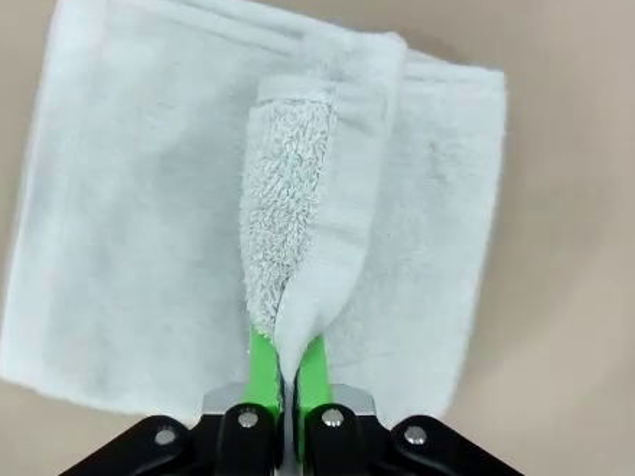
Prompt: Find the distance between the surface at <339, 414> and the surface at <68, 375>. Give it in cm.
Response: 17 cm

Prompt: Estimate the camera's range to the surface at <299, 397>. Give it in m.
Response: About 0.12 m from the camera.

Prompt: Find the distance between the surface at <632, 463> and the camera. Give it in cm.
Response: Somewhere near 31 cm.

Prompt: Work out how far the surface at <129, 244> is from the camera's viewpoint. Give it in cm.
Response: Looks like 21 cm.

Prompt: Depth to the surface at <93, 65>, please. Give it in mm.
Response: Estimated at 190 mm.

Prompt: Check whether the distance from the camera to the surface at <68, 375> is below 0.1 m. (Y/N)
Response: N

